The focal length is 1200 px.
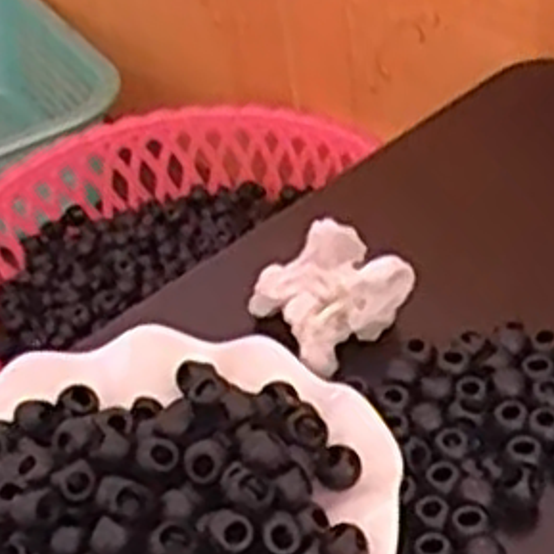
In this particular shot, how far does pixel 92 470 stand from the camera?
0.402 metres

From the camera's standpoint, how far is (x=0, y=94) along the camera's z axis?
116.9 cm

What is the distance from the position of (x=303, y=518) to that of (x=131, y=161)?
0.540m

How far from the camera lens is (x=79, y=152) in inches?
34.94

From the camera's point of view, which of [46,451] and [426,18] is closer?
[46,451]

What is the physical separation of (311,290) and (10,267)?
43.6 centimetres

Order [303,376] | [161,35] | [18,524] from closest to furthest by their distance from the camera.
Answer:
[18,524] < [303,376] < [161,35]

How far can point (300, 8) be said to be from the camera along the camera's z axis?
2.618 ft

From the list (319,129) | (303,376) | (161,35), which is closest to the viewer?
(303,376)

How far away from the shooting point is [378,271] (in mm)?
477

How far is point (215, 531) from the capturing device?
1.221 feet

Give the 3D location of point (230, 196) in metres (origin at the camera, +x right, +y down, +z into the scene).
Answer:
(-0.032, -0.057, 0.880)

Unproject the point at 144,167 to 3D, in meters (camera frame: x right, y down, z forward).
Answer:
(-0.094, -0.077, 0.886)

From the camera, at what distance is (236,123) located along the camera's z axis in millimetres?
877

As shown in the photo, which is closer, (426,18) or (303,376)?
(303,376)

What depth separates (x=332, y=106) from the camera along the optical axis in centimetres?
84.4

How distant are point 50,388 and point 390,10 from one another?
37.4cm

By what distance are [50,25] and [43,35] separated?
14mm

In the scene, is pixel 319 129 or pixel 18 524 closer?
pixel 18 524

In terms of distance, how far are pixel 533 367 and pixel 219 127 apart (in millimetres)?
470

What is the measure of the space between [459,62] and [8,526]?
437 mm

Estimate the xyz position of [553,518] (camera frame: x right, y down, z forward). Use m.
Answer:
(0.098, 0.086, 0.417)

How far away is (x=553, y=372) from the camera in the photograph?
0.451 m
